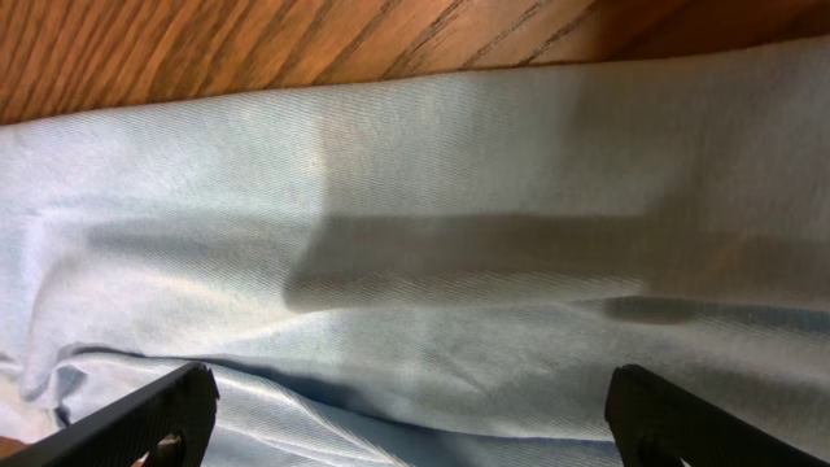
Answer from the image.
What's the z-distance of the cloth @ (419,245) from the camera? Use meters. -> 0.121
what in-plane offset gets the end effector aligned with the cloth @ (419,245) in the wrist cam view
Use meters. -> right by 0.002, then up by 0.017
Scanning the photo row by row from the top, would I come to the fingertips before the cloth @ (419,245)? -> no
